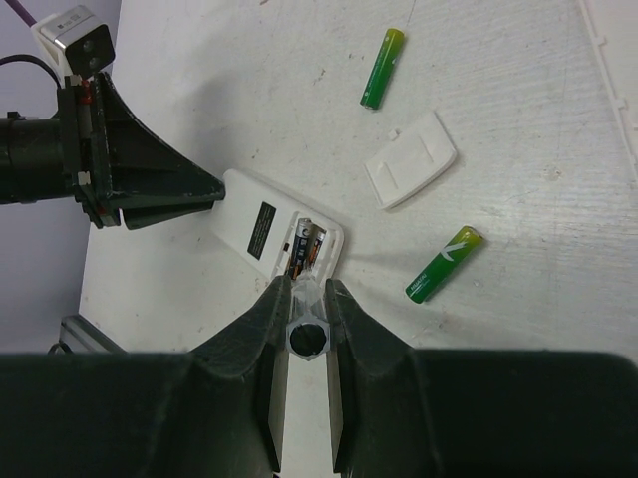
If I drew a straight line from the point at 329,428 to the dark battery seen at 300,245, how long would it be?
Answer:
approx. 10.8 centimetres
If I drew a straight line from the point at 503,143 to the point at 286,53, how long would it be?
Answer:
approx. 18.6 centimetres
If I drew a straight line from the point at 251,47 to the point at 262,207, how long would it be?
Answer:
approx. 14.9 centimetres
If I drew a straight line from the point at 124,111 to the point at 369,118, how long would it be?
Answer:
approx. 17.7 centimetres
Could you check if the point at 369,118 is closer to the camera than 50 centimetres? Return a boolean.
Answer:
true
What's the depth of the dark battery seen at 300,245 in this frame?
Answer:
approx. 24.1 centimetres
